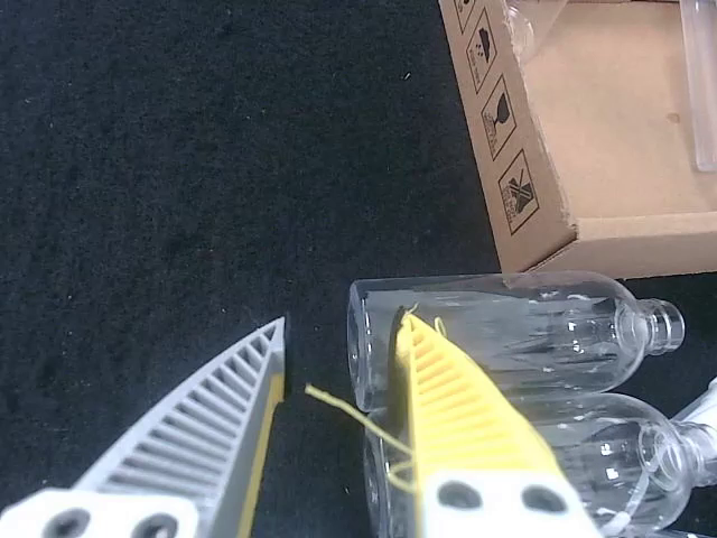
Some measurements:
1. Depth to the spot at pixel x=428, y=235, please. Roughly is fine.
21 centimeters
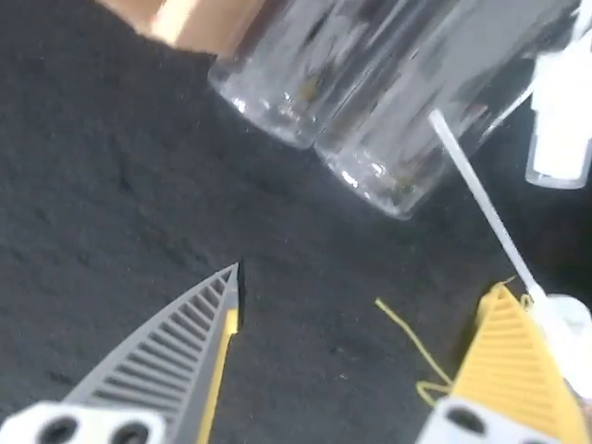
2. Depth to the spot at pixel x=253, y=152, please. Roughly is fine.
18 centimeters
